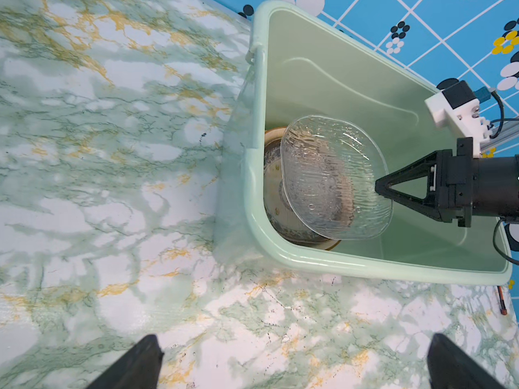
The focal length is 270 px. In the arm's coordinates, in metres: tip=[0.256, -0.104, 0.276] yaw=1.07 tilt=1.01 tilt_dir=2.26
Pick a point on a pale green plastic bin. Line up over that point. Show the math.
Pale green plastic bin: at (312, 72)
Where the gripper would land: (166, 336)
Gap right in the image ≈ 0.103 m
Gap up in the image ≈ 0.284 m
Image right, in the arm's axes = (cos(yaw), sin(yaw)) = (cos(1.07), sin(1.07)) = (0.480, 0.877)
Image up, in the arm's axes = (-sin(yaw), cos(yaw)) = (-0.877, 0.480)
Move = gap right × image right + gap up × image up = 0.103 × (0.480, 0.877) + 0.284 × (-0.877, 0.480) = (-0.200, 0.227) m
Goal = tip + move = (0.256, -0.104) + (-0.200, 0.227) = (0.056, 0.123) m
Length of the move = √((-0.200)² + 0.227²) = 0.303 m
Lined up to begin with (within 0.02 m)? 0.303 ≥ 0.02, so no
